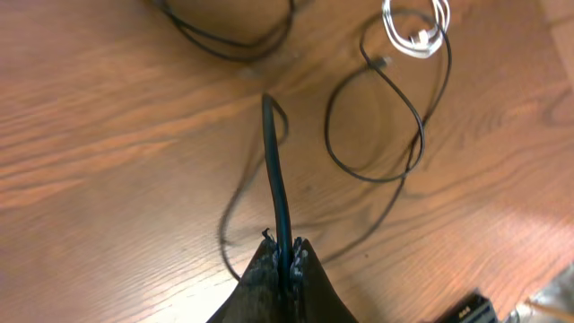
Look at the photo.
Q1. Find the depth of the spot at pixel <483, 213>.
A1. Approx. 441 millimeters

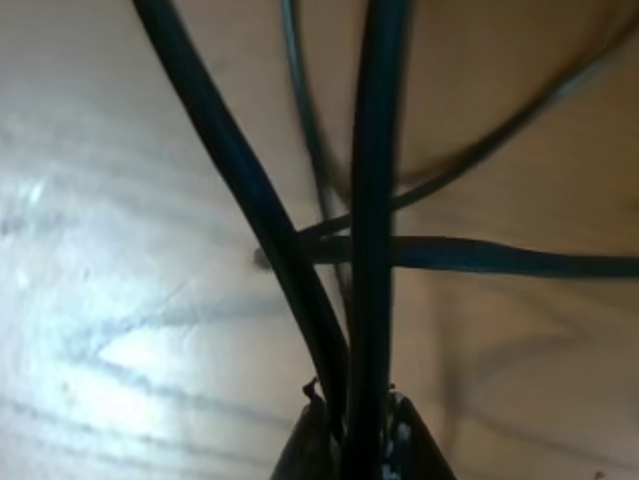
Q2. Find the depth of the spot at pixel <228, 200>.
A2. Approx. 219 millimeters

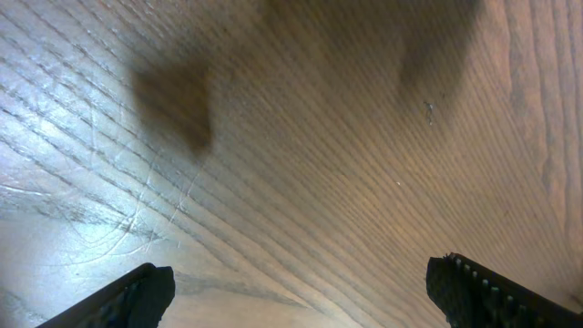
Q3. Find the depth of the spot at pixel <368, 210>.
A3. Approx. 175 millimeters

